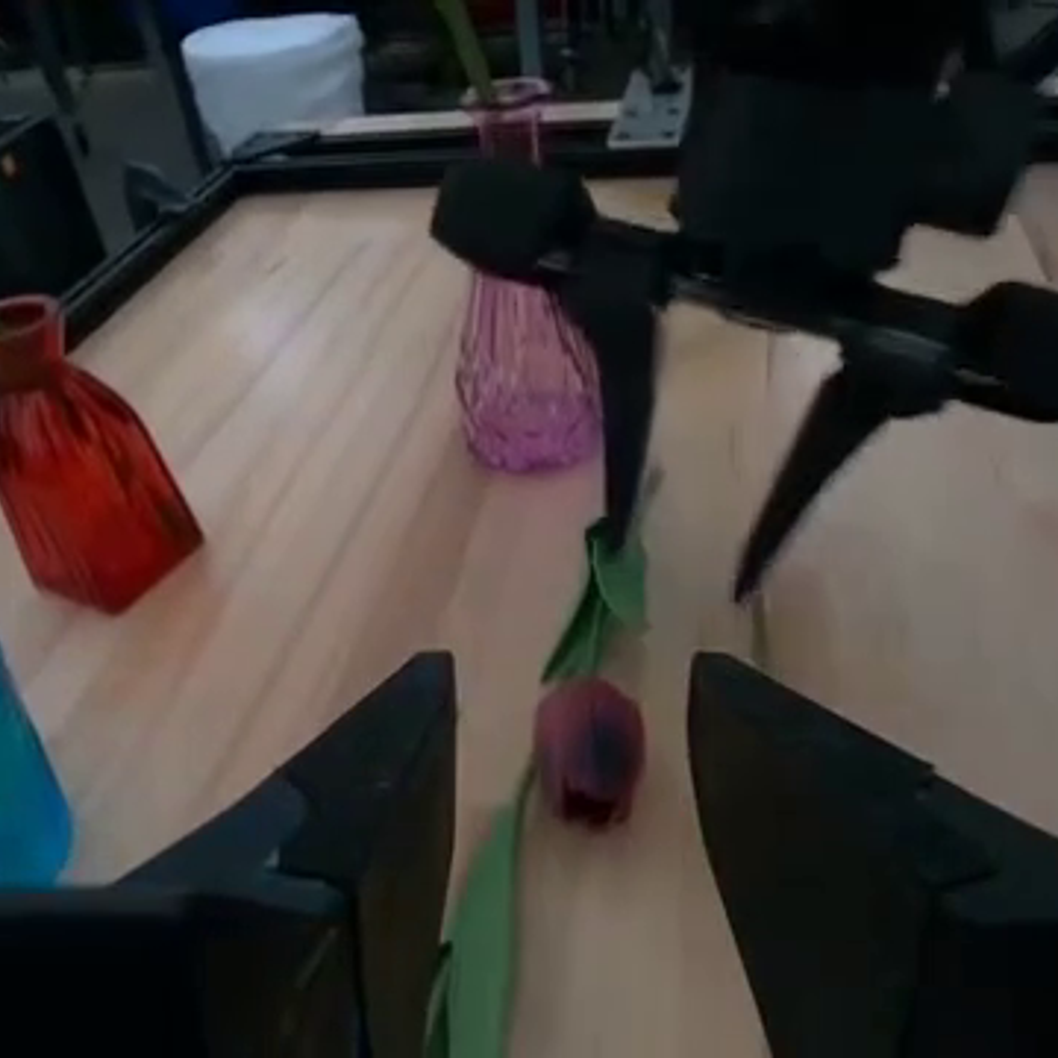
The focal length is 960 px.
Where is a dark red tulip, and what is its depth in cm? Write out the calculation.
Pixel: (592, 736)
Endpoints: (590, 680), (590, 827)
Span in pixels = 827 − 680 = 147 px
Physical span ≈ 4.1 cm
Depth = focal length × physical span / span in pixels = 960 × 4.1 / 147 = 26.8 cm
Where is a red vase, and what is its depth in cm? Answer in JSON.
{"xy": [95, 509], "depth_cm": 35.0}
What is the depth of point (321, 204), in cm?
69.3
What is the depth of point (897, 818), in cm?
6.8
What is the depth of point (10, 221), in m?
2.164
